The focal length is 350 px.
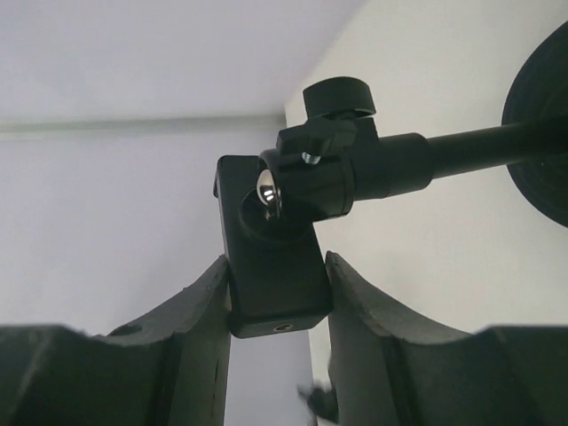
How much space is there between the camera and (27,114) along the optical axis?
60.6 cm

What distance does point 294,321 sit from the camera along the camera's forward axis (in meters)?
0.114

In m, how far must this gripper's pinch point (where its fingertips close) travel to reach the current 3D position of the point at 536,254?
0.179

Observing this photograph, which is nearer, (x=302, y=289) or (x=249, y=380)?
(x=302, y=289)

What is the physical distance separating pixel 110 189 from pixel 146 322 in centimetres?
73.9

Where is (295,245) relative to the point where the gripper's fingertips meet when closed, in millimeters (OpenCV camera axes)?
(5, -8, -27)

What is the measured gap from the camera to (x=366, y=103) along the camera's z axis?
0.419 feet

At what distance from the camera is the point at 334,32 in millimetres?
443

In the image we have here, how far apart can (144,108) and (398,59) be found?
49.7 cm

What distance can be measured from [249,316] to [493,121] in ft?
0.757

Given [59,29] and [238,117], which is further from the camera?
[238,117]

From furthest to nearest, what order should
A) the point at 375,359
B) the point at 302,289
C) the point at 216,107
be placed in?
the point at 216,107 > the point at 302,289 > the point at 375,359

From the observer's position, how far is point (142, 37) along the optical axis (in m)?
0.412

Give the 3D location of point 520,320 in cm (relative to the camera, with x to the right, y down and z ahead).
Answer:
(16.3, 7.1, 23.7)

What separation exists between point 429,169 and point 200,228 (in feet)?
2.272

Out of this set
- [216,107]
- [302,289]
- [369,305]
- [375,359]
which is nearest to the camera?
[375,359]

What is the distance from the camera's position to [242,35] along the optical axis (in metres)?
0.429

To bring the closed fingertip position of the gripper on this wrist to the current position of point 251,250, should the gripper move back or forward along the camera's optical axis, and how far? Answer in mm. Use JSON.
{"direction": "back", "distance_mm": 31}

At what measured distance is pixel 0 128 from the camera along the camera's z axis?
2.073 ft

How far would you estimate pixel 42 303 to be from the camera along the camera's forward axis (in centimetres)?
69.2

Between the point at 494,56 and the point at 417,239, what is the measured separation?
0.171m

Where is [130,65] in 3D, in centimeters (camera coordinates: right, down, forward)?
(-21.4, -21.2, 47.7)

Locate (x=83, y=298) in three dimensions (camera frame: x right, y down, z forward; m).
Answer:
(-0.417, 0.168, 0.712)

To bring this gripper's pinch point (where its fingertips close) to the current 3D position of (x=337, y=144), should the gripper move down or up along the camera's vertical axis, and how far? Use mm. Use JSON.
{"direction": "up", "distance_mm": 41}

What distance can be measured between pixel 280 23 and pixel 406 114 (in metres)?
0.191

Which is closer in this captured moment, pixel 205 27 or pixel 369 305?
pixel 369 305

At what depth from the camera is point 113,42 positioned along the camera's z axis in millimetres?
414
